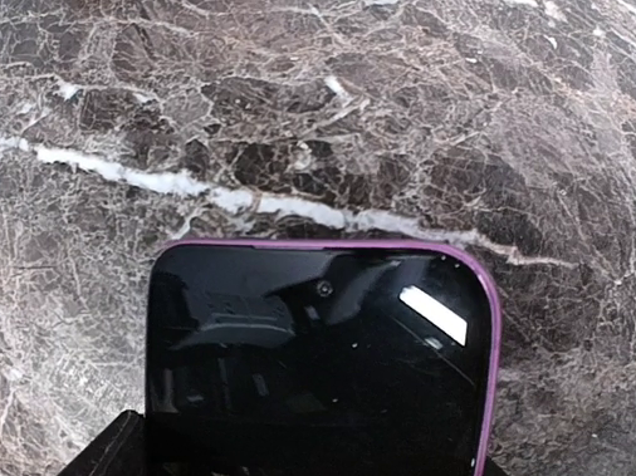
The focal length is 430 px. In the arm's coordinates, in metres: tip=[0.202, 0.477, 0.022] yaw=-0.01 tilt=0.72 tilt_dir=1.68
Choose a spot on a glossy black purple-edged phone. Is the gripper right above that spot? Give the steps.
Glossy black purple-edged phone: pixel (322, 372)
Going straight down, the gripper lands at: (280, 434)
Error right in the image: about 0.010 m
Error up in the image: about 0.017 m
Image right, in the arm's axes = (cos(yaw), sin(yaw)) = (cos(-0.01), sin(-0.01)) = (1.000, -0.010)
Image up, in the arm's axes = (-sin(yaw), cos(yaw)) = (0.010, 1.000)
Move = error right * image right + error up * image up = 0.010 * (1.000, -0.010) + 0.017 * (0.010, 1.000) = (0.010, 0.017) m
Target = tip + move = (0.202, 0.477) + (0.010, 0.017) = (0.212, 0.494) m
Length of the move = sqrt(0.010^2 + 0.017^2) = 0.01972 m
Lined up (within 0.02 m)? 0.01972 < 0.02, so yes
